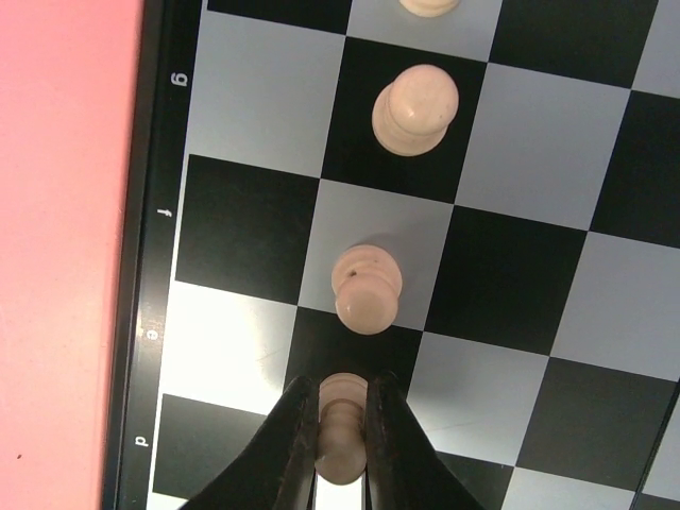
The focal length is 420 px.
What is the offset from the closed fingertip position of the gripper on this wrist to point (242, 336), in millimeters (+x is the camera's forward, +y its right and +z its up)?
(10, -26, 13)

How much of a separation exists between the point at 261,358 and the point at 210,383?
1.6cm

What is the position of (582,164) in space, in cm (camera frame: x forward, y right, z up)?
(9.3, 5.4, 2.0)

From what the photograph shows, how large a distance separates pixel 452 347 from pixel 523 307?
20 mm

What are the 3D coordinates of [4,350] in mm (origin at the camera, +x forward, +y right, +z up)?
(126, -103, -29)

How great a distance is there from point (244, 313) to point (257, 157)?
0.038 metres

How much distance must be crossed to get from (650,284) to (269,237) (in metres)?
0.091

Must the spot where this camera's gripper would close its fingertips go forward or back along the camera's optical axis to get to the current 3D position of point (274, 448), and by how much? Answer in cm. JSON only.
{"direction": "back", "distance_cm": 3.6}

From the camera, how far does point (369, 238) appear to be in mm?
99

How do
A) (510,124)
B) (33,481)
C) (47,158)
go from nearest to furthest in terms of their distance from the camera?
(510,124) < (47,158) < (33,481)

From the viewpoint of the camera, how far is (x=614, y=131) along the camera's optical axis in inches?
3.59

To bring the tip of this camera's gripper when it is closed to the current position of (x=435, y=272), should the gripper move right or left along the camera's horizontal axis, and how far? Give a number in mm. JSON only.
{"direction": "right", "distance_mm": 21}

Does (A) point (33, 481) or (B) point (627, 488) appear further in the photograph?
(A) point (33, 481)

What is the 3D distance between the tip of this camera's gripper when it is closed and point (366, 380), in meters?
0.011

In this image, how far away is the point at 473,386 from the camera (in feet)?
0.342

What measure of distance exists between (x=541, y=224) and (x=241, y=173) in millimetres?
71

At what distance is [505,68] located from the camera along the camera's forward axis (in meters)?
0.090

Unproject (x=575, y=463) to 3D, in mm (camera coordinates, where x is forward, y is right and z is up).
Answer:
(106, 61, -54)

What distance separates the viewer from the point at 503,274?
0.099 meters

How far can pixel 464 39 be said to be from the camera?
0.090 metres

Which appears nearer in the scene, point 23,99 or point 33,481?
point 23,99

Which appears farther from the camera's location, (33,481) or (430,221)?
(33,481)

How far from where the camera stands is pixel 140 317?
10.7cm

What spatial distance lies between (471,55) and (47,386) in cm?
15.1

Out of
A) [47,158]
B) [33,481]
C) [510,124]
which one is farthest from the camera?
[33,481]

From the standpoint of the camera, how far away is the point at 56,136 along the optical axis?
113mm

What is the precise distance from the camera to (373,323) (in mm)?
75
